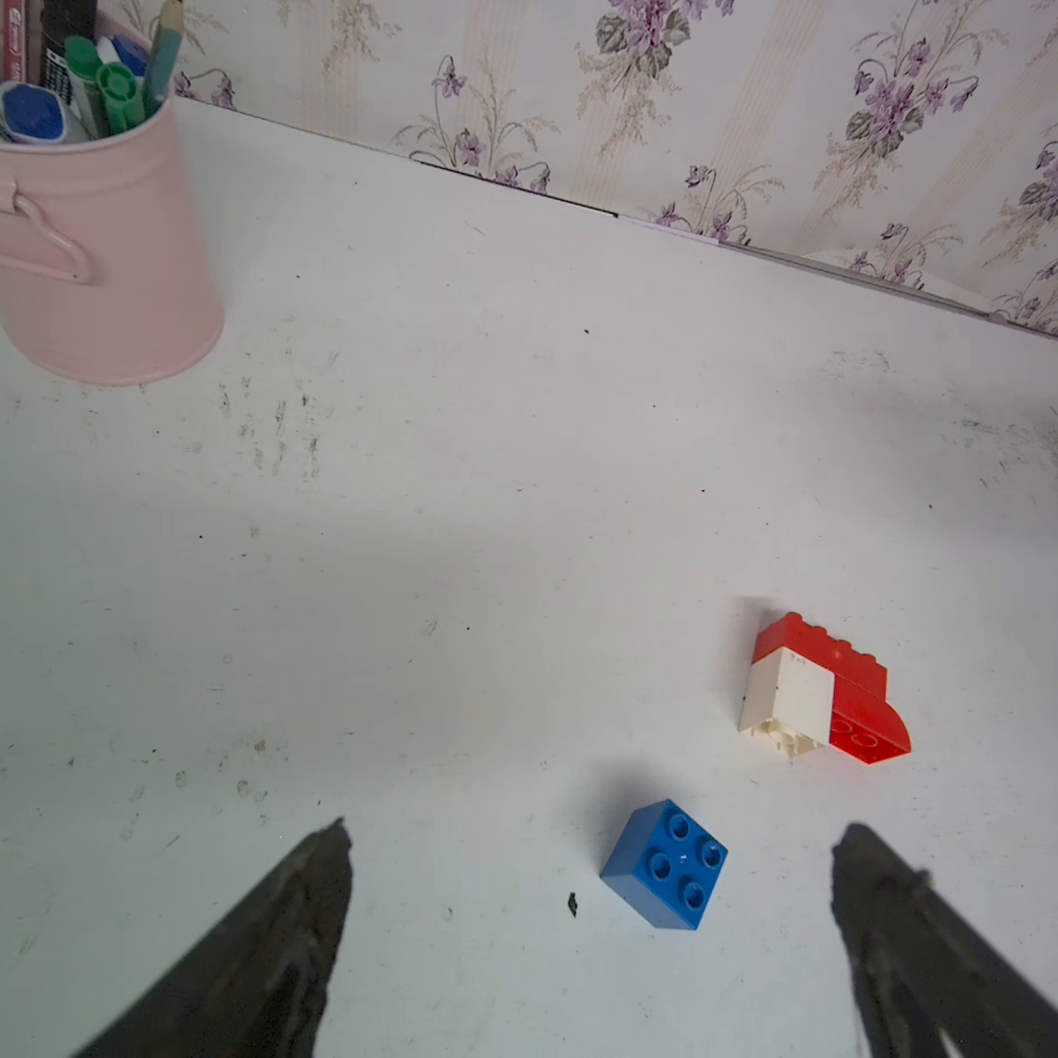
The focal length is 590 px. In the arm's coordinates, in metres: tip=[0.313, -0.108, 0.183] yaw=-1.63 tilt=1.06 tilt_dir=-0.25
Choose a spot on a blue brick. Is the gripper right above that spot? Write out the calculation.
Blue brick: at (665, 865)
Spot straight below the gripper: (450, 896)
Offset right in the picture ≈ 0.078 m
Offset up in the picture ≈ 0.010 m
Picture right, in the arm's axes = (cos(yaw), sin(yaw)) = (cos(-1.63), sin(-1.63)) = (-0.059, -0.998)
Picture up, in the arm's axes = (-sin(yaw), cos(yaw)) = (0.998, -0.059)
Move = offset right * picture right + offset up * picture up = 0.078 * (-0.059, -0.998) + 0.010 * (0.998, -0.059) = (0.005, -0.078) m
New position = tip + move = (0.313, -0.108) + (0.005, -0.078) = (0.318, -0.186) m
Distance to move = sqrt(0.005^2 + (-0.078)^2) = 0.078 m
Lined up (within 0.02 m)? 0.078 >= 0.02, so no
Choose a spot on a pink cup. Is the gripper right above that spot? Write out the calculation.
Pink cup: at (70, 226)
Spot straight below the gripper: (450, 896)
Offset right in the picture ≈ -0.180 m
Offset up in the picture ≈ 0.204 m
Picture right, in the arm's axes = (cos(yaw), sin(yaw)) = (cos(-1.63), sin(-1.63)) = (-0.059, -0.998)
Picture up, in the arm's axes = (-sin(yaw), cos(yaw)) = (0.998, -0.059)
Move = offset right * picture right + offset up * picture up = -0.180 * (-0.059, -0.998) + 0.204 * (0.998, -0.059) = (0.214, 0.168) m
New position = tip + move = (0.313, -0.108) + (0.214, 0.168) = (0.527, 0.060) m
Distance to move = sqrt(0.214^2 + 0.168^2) = 0.272 m
Lined up (within 0.02 m)? 0.272 >= 0.02, so no
